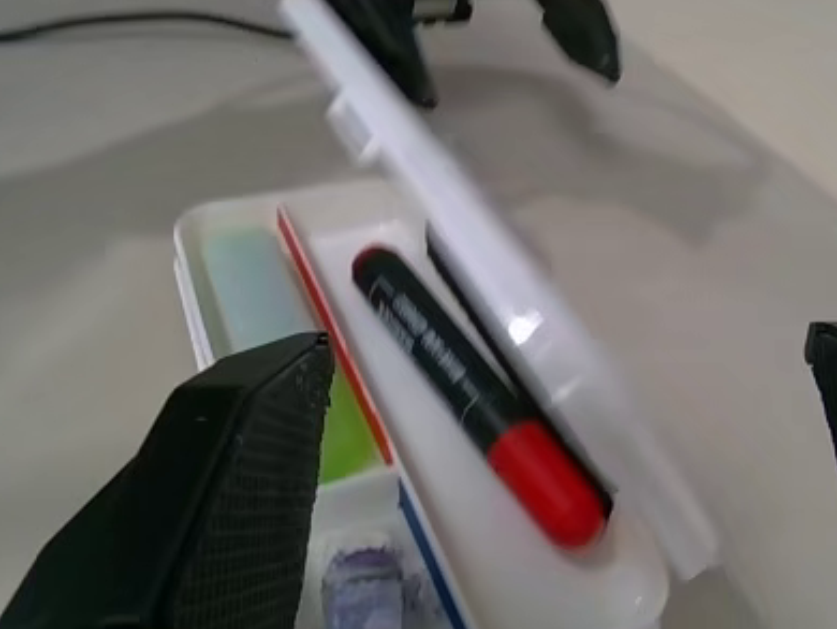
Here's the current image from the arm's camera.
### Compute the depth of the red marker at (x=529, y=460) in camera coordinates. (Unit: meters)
0.206

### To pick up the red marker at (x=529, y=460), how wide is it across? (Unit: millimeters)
15

